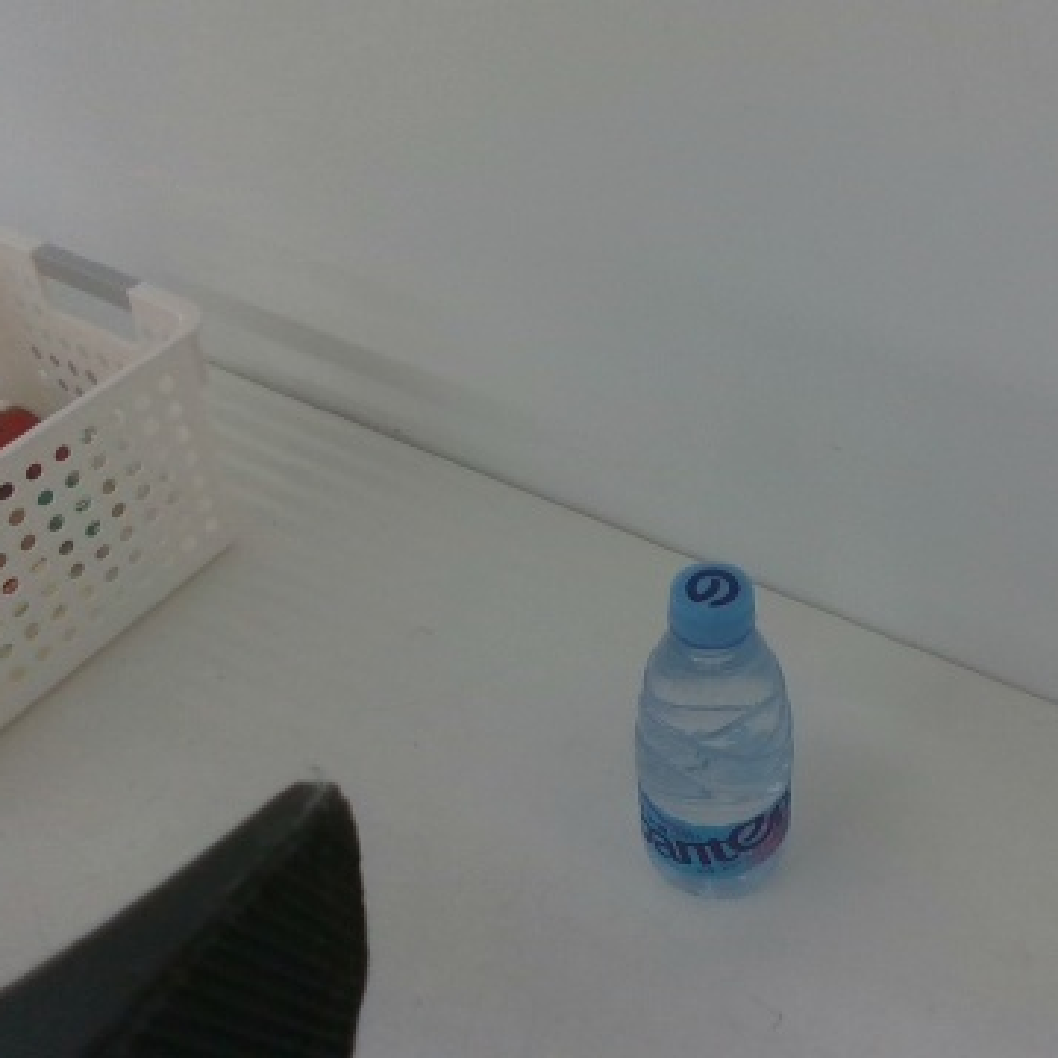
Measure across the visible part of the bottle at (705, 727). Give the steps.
Physical size ≈ 6.1 cm
Endpoints: (636, 727), (792, 727)
Apparent size = 792 - 636 = 156 px
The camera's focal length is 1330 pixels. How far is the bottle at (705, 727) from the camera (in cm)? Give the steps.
Depth = focal length · physical size / apparent size = 1330 · 6.1 / 156 = 52.0 cm
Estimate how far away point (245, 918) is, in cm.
9.2
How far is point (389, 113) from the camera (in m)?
0.631
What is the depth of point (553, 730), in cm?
63.4
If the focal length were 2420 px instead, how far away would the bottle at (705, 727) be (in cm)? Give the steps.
Depth = focal length · physical size / apparent size = 2420 · 6.1 / 156 = 94.6 cm
